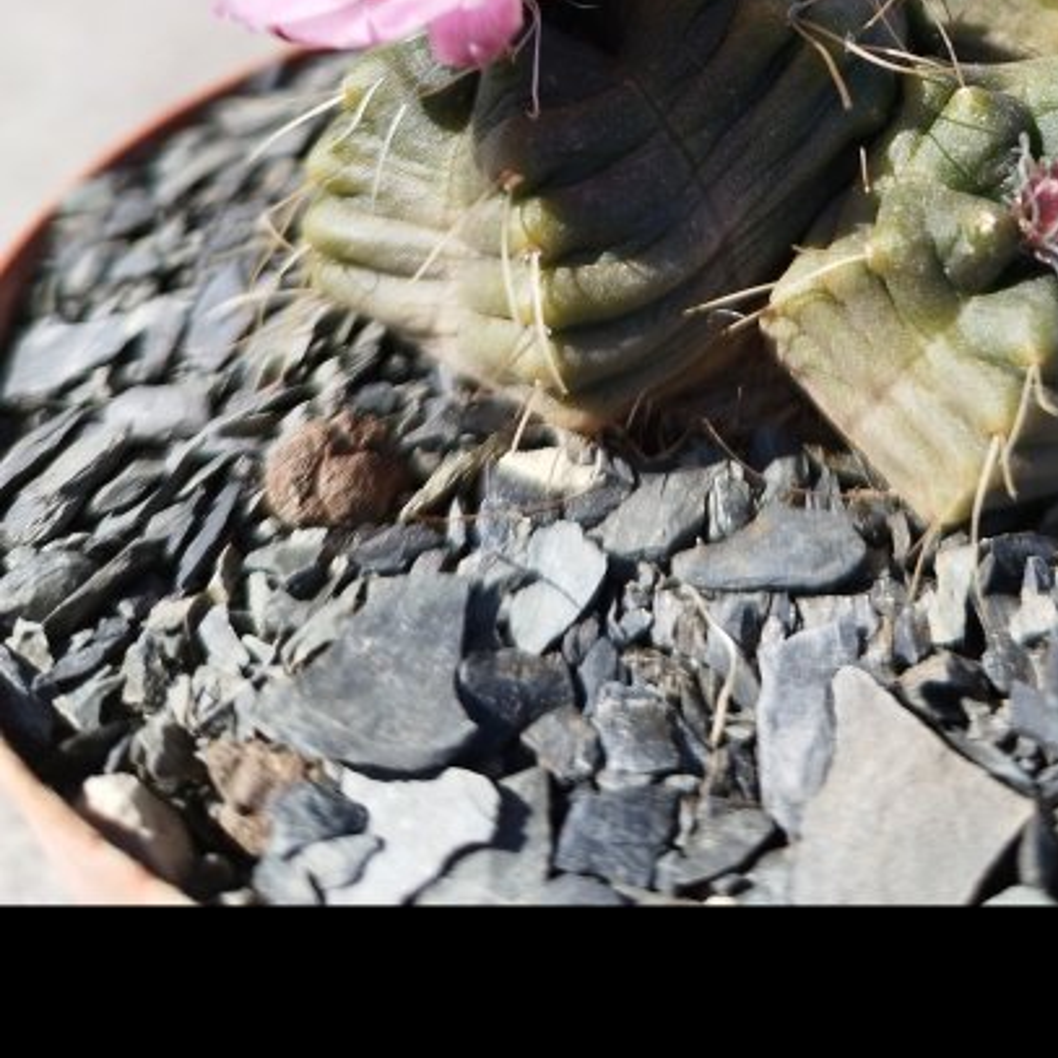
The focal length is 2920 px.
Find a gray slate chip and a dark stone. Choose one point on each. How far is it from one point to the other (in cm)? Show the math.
Gray slate chip: at (898, 812), depth: about 20.2 cm
Dark stone: at (383, 684), depth: about 21.0 cm
Gap across the image: about 3.7 cm
Depth gap = 21.0 - 20.2 = 0.8 cm
Straight-line distance = sqrt(gap across the image^2 + depth gap^2) = sqrt(3.7^2 + 0.8^2) = 3.8 cm
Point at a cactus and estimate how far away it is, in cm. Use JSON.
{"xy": [757, 152], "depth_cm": 21.4}
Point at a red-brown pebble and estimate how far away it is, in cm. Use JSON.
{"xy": [336, 474], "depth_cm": 22.4}
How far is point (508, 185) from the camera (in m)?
0.211
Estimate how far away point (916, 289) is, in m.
0.211
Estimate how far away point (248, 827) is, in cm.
20.7
